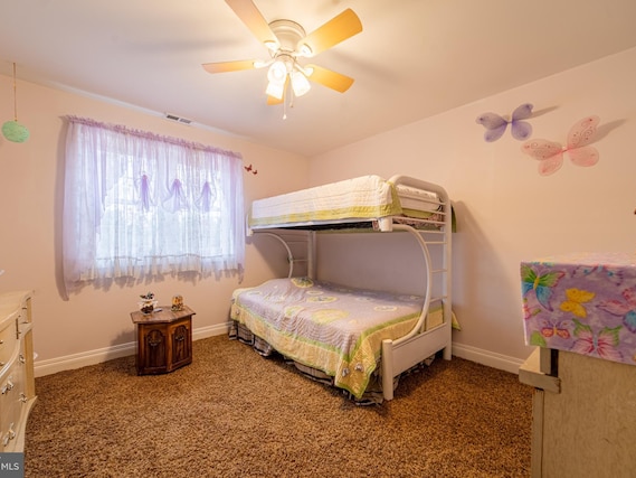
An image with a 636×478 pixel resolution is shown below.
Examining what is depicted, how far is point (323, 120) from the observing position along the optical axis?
289cm

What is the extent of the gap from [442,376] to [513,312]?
2.67 feet

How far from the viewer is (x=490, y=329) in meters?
2.48

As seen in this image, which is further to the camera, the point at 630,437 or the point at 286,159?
the point at 286,159

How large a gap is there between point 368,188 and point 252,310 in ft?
5.46

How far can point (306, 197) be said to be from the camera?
244 centimetres

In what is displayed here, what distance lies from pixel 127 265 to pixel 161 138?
52.1 inches

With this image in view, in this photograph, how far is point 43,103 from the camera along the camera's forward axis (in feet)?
6.98

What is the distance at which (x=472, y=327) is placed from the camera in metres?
2.58

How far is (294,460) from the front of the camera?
1356mm

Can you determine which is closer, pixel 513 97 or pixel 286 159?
pixel 513 97

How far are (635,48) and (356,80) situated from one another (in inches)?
71.5

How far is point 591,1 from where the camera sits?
1.52 meters

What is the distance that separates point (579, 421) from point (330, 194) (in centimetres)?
183

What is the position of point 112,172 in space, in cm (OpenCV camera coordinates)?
(-192, -61, 242)

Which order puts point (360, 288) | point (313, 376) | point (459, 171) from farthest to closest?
point (360, 288) > point (459, 171) > point (313, 376)

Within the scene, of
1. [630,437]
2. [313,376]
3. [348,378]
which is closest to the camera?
[630,437]

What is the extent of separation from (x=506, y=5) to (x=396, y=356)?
2.17 metres

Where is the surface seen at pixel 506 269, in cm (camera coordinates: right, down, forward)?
(159, 25, 240)

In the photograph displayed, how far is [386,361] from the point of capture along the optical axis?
182 cm

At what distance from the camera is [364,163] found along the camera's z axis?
342 cm

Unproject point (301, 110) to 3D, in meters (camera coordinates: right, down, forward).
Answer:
(-0.17, -1.26, 2.66)

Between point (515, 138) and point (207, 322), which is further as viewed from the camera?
point (207, 322)
